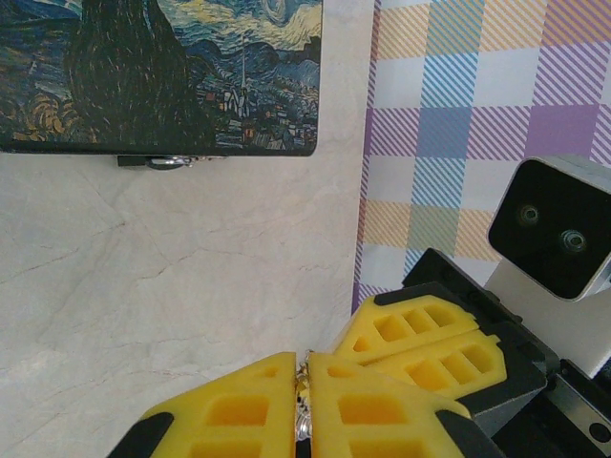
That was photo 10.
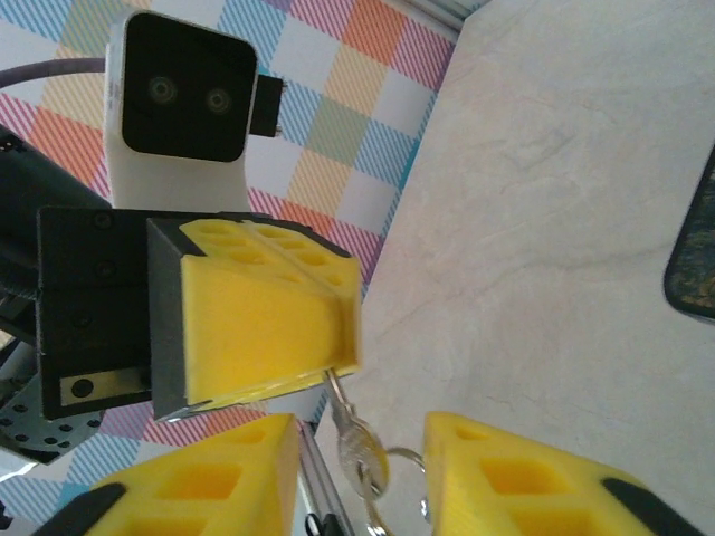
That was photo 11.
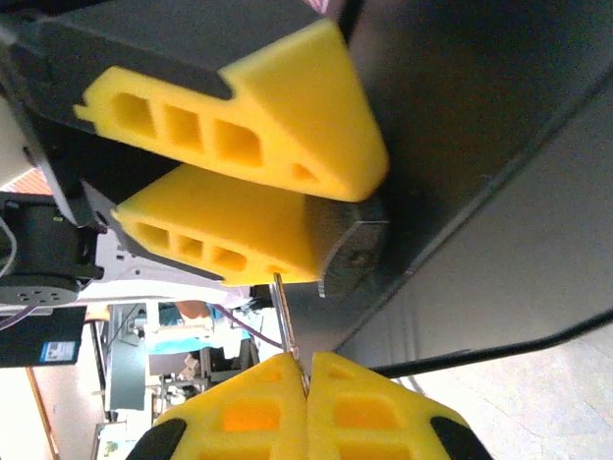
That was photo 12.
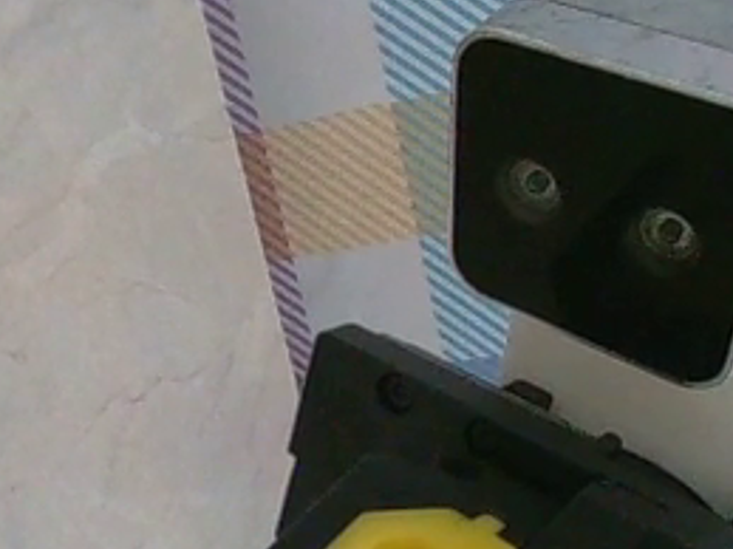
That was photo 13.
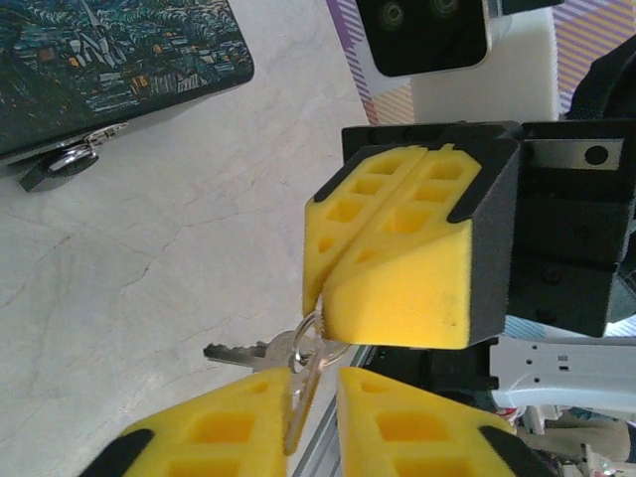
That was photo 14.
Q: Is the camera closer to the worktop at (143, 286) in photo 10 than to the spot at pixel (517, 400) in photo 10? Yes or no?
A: no
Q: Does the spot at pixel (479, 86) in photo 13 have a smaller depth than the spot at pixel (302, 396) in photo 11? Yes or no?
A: yes
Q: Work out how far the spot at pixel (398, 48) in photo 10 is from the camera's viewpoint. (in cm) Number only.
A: 69
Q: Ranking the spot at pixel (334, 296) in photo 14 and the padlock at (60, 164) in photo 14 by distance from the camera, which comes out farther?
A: padlock at (60, 164) in photo 14
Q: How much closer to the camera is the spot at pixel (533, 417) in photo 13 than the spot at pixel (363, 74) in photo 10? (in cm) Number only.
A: 45
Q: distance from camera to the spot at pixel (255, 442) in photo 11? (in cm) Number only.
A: 8
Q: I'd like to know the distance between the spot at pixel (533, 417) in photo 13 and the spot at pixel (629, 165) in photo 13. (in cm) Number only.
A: 5
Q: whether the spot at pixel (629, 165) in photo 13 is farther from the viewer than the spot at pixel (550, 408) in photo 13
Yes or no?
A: no
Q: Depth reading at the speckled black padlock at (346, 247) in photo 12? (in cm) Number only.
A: 9
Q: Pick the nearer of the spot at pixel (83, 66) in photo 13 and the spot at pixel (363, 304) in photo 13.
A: spot at pixel (83, 66) in photo 13
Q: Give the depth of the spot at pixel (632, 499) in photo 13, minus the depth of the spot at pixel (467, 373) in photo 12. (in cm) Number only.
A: -16
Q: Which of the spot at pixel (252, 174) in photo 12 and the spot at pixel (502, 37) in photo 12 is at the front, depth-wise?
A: spot at pixel (502, 37) in photo 12
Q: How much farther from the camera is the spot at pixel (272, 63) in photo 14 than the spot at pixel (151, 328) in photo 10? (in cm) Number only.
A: 13
